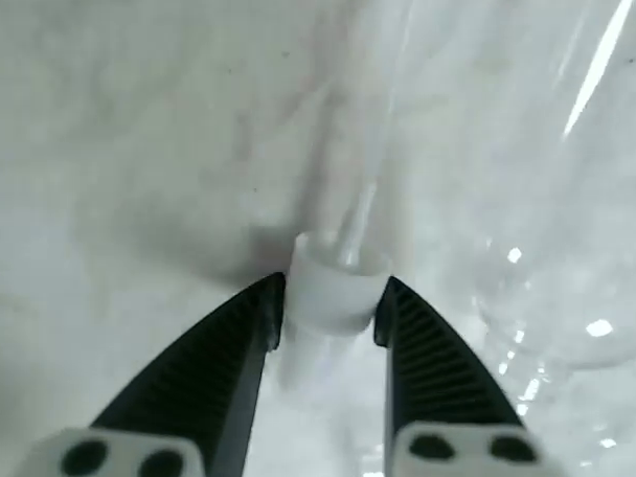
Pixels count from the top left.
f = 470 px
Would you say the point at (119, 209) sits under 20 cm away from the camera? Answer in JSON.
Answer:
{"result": true}
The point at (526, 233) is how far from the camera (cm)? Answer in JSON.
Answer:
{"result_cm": 12.5}
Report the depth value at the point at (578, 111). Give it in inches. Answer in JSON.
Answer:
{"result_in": 4.4}
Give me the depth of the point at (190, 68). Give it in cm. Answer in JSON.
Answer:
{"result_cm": 11.0}
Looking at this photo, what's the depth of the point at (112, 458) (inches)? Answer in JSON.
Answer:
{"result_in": 2.9}
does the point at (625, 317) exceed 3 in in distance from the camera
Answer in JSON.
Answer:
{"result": true}
